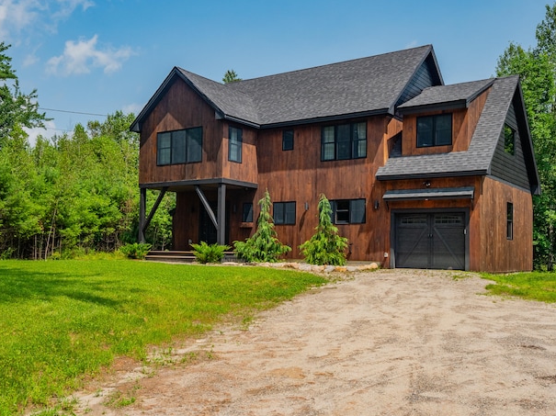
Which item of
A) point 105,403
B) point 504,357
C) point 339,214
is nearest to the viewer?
point 105,403

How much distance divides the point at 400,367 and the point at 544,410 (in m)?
2.00

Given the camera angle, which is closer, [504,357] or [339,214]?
[504,357]

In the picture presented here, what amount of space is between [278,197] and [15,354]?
17964 millimetres

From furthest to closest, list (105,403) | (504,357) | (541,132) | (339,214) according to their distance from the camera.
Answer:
(541,132), (339,214), (504,357), (105,403)

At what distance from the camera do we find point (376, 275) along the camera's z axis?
60.8 ft

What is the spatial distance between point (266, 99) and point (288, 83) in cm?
159

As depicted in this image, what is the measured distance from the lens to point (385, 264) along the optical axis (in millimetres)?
21424

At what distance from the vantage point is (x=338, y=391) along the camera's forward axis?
6064 millimetres

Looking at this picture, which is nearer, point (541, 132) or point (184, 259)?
point (184, 259)

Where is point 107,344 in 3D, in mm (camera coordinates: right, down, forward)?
(-2515, 2015, 8218)

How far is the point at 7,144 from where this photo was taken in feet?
113

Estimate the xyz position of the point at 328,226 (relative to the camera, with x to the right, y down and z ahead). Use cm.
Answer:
(194, 70, 2141)

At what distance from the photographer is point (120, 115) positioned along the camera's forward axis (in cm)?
6614

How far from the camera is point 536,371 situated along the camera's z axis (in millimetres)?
6609

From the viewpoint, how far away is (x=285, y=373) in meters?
6.95

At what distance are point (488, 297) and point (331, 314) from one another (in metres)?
4.63

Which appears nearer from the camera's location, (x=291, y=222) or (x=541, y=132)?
(x=291, y=222)

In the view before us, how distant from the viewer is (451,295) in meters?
13.9

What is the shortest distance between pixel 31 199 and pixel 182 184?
6.18 meters

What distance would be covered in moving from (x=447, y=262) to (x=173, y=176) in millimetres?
12366

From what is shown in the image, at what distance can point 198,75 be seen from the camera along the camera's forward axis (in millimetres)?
26630

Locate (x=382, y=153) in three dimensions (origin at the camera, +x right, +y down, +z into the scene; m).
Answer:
(4.12, -2.13, 21.95)
